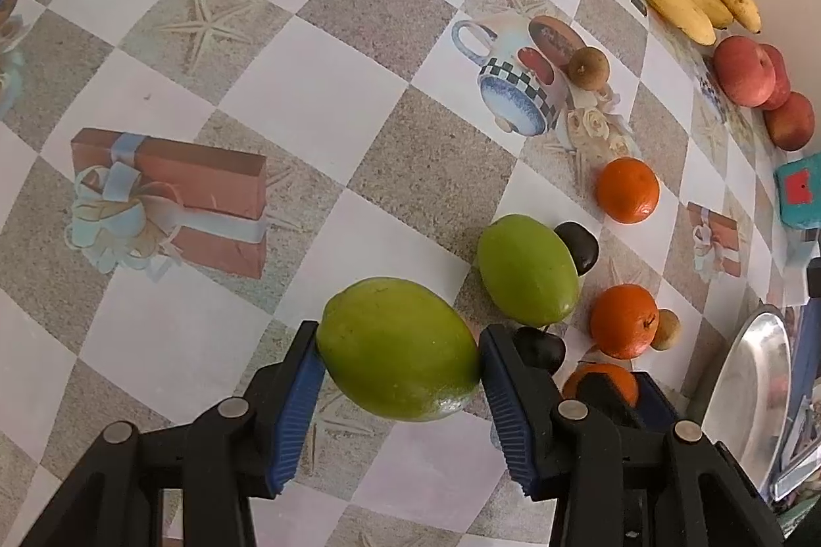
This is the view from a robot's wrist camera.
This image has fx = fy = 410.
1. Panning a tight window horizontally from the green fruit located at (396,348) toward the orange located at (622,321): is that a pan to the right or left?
Right
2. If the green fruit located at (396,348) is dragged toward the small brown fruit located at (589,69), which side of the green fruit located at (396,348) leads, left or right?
Right
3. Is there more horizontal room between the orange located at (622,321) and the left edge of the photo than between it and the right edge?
Yes
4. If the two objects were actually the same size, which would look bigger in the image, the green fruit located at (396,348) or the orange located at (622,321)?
The green fruit
